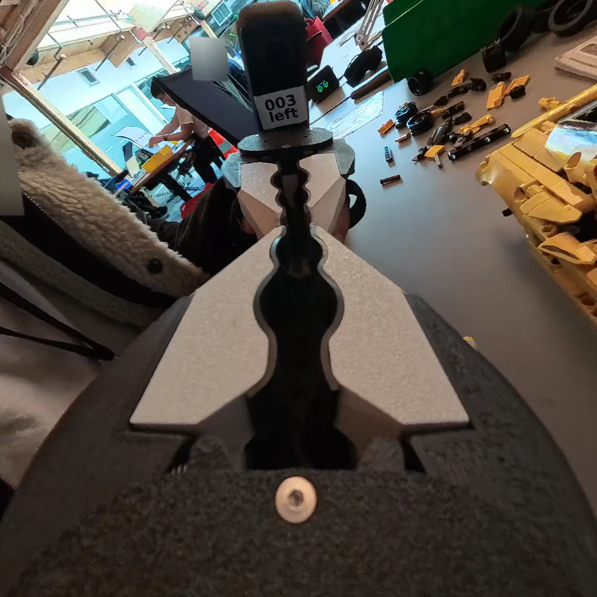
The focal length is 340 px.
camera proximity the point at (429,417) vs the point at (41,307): point at (429,417)
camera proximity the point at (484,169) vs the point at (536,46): point at (484,169)
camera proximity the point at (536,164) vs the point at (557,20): point at (536,164)
